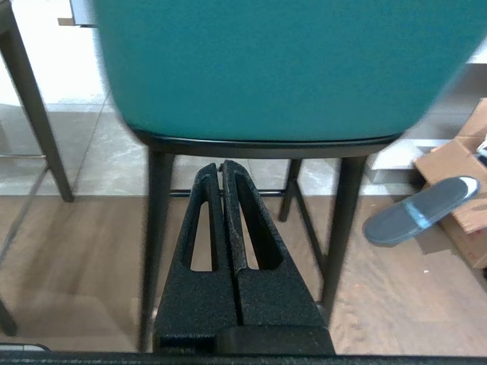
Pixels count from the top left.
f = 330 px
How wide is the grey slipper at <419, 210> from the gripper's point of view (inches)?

4 in.

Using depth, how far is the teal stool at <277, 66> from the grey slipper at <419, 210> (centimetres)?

82 cm.

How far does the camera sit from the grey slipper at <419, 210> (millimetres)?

874 mm.

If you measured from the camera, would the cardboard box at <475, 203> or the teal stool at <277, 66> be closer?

The teal stool.

